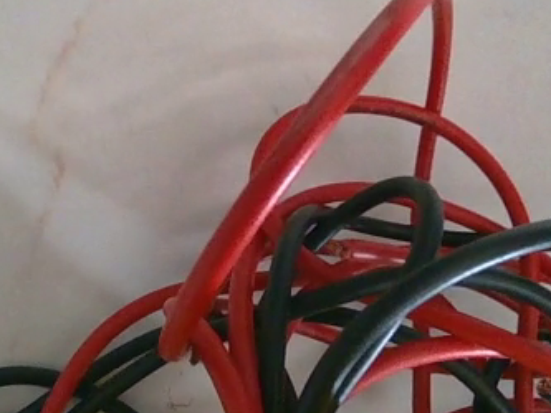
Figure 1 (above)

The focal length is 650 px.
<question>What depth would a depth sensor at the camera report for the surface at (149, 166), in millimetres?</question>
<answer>119mm.</answer>
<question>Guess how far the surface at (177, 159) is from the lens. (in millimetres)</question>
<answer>122mm.</answer>
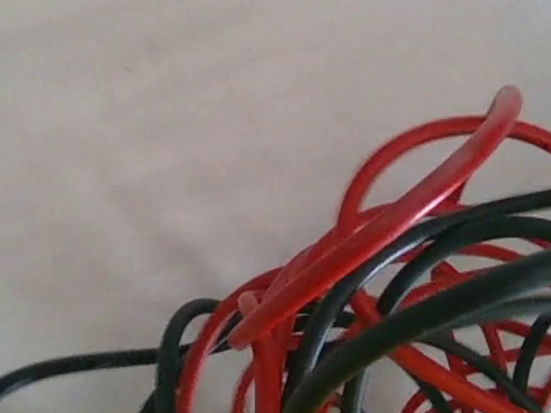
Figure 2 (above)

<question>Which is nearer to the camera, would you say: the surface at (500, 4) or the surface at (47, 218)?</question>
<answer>The surface at (47, 218).</answer>
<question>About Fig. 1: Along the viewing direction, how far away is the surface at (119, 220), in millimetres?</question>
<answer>117mm.</answer>
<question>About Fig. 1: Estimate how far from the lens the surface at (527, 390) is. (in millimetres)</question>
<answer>117mm.</answer>
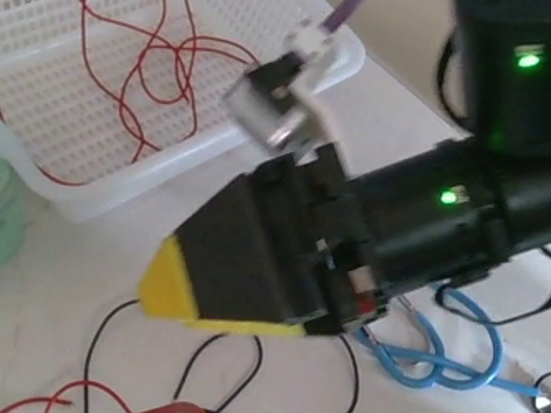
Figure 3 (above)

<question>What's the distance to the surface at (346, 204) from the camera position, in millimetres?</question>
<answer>247mm.</answer>
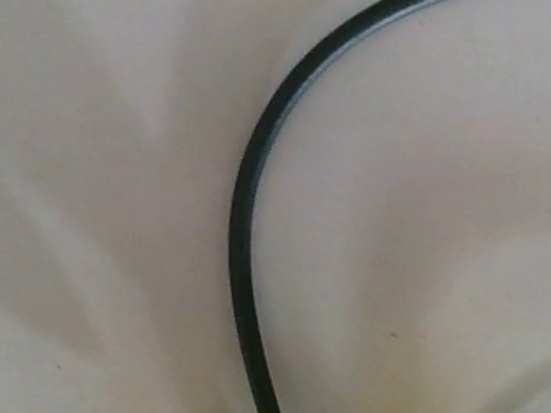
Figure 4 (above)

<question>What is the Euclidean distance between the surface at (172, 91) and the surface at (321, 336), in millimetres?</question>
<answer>41mm.</answer>
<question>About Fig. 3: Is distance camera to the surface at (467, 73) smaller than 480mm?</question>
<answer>Yes.</answer>
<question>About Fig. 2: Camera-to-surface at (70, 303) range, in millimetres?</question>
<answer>151mm.</answer>
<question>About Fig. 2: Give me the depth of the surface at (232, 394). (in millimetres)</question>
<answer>160mm.</answer>
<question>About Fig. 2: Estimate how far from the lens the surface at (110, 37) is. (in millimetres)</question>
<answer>167mm.</answer>
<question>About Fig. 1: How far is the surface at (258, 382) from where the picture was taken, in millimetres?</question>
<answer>78mm.</answer>
